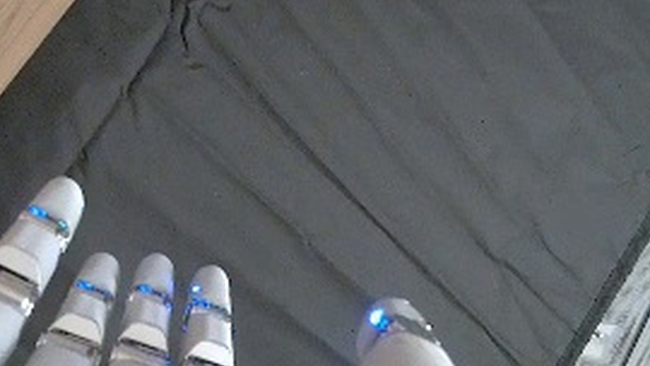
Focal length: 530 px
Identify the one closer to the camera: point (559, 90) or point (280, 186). point (280, 186)
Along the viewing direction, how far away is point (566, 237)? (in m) 0.932
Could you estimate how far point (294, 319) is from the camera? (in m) 0.687
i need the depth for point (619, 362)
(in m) 1.639
